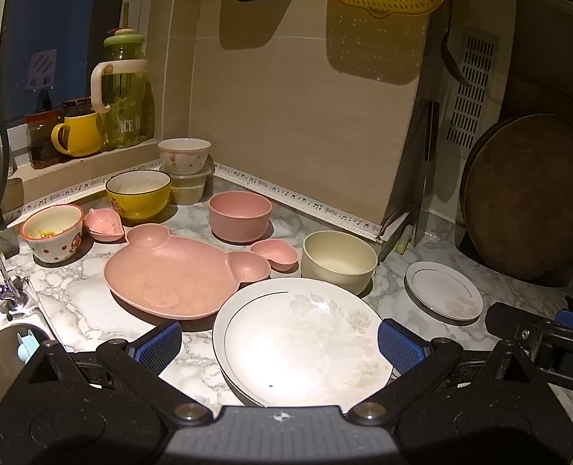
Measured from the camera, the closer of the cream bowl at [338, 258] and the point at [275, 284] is the point at [275, 284].
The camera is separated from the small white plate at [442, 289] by 48.0 centimetres.
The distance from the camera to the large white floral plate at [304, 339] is 34.9 centimetres.
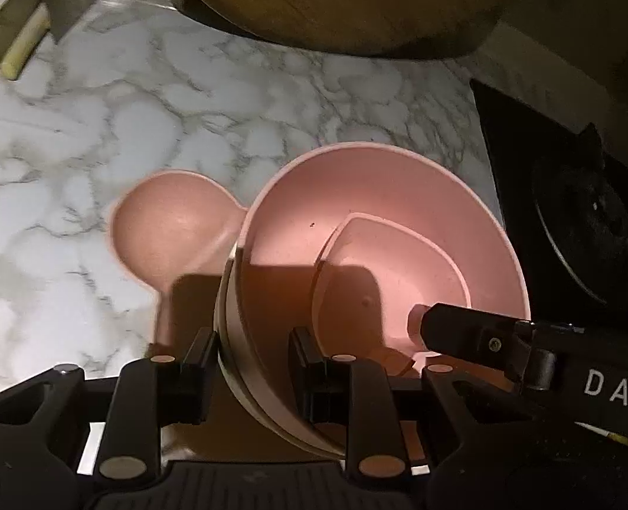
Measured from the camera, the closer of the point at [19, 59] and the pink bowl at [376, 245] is the pink bowl at [376, 245].
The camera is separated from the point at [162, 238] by 23.1 centimetres.
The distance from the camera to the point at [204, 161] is 31.4 centimetres.
